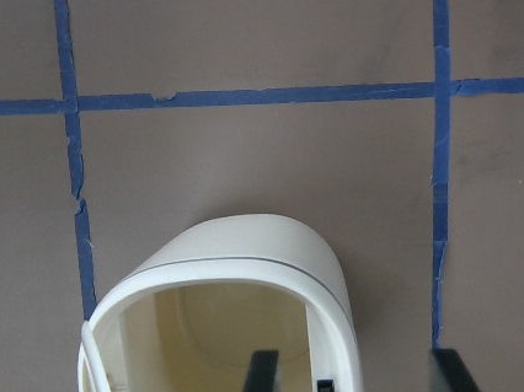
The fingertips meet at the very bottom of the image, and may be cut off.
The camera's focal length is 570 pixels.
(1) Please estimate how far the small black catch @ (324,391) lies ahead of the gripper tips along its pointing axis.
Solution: 9.7 cm
